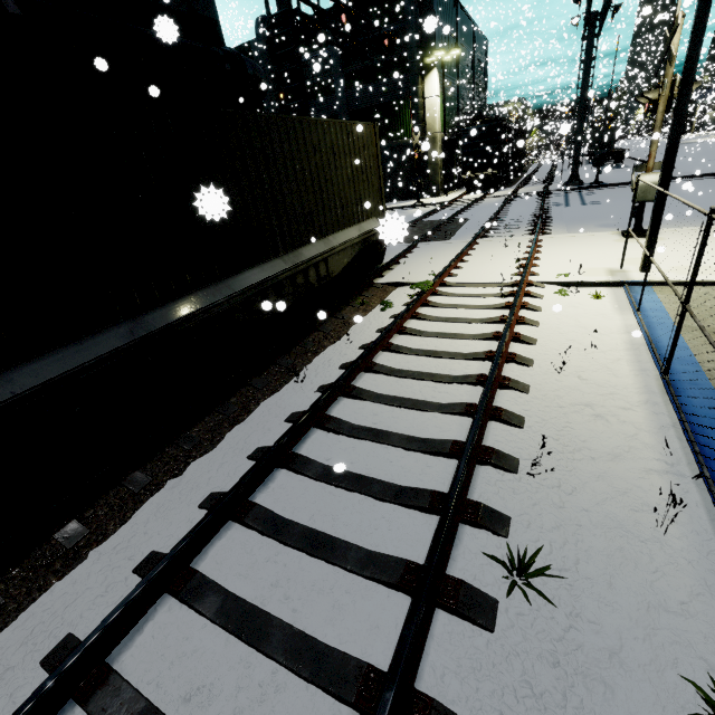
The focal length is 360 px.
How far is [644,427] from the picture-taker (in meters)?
4.13

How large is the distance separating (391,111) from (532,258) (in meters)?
27.3

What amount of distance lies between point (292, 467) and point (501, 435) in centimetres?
245

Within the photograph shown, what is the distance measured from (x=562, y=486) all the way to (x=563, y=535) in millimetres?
586

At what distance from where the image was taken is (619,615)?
2.57m

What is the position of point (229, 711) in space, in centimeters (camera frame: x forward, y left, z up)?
(232, 83, -230)

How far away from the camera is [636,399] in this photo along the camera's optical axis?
4.59 metres

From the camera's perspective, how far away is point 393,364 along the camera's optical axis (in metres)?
6.11

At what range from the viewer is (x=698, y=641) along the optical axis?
7.75 feet

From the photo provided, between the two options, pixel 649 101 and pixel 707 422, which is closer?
pixel 707 422

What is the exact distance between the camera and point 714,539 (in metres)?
2.93

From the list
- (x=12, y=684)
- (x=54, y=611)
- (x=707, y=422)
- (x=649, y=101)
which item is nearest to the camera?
(x=12, y=684)

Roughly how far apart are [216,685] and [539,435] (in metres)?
3.78

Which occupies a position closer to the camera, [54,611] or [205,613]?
[205,613]

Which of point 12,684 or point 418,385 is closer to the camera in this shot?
point 12,684

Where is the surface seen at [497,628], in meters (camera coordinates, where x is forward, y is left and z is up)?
(2.53, -0.99, -1.92)

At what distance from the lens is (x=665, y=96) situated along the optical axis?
30.8ft

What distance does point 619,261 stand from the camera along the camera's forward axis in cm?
903

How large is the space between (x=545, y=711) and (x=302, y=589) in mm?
1796

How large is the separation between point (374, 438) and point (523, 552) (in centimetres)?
196

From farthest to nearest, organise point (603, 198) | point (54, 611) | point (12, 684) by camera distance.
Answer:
point (603, 198)
point (54, 611)
point (12, 684)

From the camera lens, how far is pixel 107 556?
3.60m

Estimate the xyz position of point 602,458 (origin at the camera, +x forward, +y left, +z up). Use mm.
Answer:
(3824, -2623, -1082)
